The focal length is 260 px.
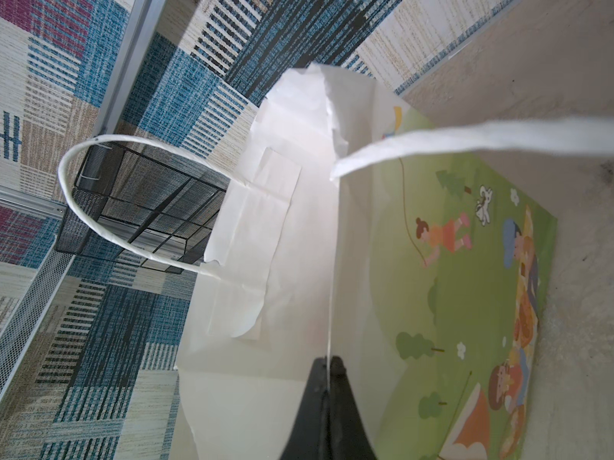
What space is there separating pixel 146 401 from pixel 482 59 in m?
1.09

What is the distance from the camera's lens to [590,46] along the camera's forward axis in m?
0.27

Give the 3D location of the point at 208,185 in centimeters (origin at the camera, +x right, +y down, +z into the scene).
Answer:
(-25.2, -10.9, 69.7)

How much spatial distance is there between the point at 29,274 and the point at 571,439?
1082mm

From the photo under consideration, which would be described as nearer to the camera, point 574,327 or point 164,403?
point 574,327

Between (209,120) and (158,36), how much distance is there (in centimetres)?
15.9

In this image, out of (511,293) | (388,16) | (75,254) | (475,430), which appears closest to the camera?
(475,430)

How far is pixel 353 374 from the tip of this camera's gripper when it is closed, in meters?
0.02

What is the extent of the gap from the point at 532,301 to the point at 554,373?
0.201 feet

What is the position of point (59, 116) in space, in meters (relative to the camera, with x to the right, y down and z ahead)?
(-0.504, -0.217, 0.569)

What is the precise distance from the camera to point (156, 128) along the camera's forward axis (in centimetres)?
60.1

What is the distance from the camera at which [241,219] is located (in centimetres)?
22.6

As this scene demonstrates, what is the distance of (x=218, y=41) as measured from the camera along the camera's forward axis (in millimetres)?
455

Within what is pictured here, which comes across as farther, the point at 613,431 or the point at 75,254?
the point at 75,254

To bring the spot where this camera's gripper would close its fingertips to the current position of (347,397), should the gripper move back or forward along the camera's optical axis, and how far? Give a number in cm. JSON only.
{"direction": "back", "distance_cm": 2.2}

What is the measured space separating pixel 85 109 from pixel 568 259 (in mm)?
811

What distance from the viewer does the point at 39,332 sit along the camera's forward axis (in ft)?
2.32

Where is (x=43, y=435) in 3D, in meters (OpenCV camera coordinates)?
(-0.604, 0.444, 0.652)

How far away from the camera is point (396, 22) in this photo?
1.379 feet

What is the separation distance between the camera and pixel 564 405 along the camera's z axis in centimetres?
20.4

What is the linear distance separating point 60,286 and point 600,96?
3.557 ft

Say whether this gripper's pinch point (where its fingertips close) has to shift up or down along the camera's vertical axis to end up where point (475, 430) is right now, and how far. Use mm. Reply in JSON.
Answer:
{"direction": "down", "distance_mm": 76}

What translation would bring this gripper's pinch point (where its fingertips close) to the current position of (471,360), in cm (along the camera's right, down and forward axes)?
(10.2, 3.1, 6.9)

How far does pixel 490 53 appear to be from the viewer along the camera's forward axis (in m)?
0.36

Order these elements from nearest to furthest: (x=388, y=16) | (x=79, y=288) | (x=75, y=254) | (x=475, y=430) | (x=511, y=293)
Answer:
1. (x=475, y=430)
2. (x=511, y=293)
3. (x=388, y=16)
4. (x=75, y=254)
5. (x=79, y=288)

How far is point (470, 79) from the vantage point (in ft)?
1.23
